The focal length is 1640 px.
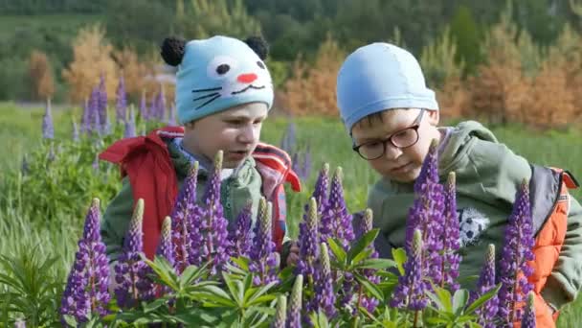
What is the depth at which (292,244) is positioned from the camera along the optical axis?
4.70m

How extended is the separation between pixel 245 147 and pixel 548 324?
1.25 metres

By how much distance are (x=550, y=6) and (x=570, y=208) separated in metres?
67.0

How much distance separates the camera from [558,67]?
32.4 metres

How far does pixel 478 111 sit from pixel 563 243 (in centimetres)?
2764

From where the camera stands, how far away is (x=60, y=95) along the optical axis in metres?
63.9

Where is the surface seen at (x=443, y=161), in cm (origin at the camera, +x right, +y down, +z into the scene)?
(53, -1, 567)

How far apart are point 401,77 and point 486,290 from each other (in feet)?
5.40

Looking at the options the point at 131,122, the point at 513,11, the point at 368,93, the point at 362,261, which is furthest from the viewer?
the point at 513,11

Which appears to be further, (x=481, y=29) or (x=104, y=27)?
(x=104, y=27)

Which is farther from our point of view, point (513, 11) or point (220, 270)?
point (513, 11)

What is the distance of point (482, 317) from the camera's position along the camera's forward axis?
12.5 ft

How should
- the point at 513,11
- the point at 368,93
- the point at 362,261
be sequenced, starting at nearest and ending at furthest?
the point at 362,261, the point at 368,93, the point at 513,11

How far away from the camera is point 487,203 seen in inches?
223

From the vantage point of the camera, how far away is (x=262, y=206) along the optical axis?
342cm

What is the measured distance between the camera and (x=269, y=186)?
6233 mm

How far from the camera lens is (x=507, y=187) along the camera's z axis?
5580 mm

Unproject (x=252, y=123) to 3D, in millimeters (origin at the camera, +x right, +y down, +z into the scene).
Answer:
(-138, -145, 5842)

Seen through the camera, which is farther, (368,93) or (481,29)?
(481,29)

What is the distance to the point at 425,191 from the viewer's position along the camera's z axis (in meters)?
3.72

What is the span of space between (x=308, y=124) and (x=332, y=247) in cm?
2345

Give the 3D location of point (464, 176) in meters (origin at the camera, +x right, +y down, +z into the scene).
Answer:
(0.60, 0.04, 5.69)

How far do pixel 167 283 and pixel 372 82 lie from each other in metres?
2.14
